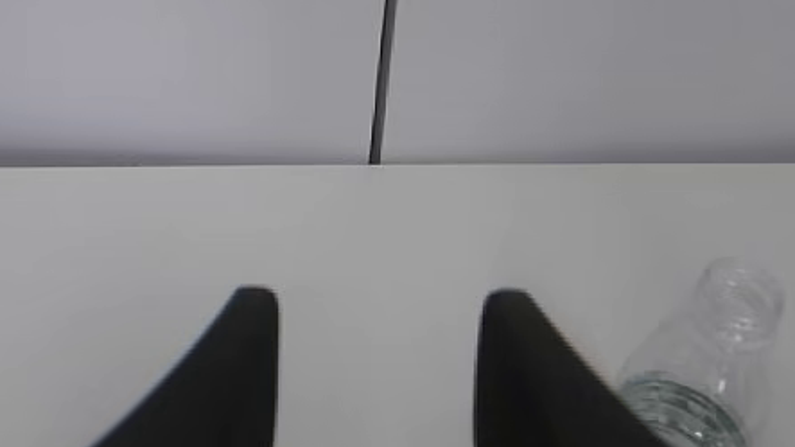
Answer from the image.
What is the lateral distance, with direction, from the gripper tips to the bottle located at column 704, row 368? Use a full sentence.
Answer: Compared with the fingertips, the bottle located at column 704, row 368 sits off to the side by 12.2 centimeters to the right.
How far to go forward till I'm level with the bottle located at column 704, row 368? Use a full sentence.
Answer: Only counting the approach direction, the bottle located at column 704, row 368 is forward of the fingertip plane by 17.5 centimeters.
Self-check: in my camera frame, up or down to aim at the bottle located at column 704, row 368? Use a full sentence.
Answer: In the camera picture, the vertical way to aim at the bottle located at column 704, row 368 is down.
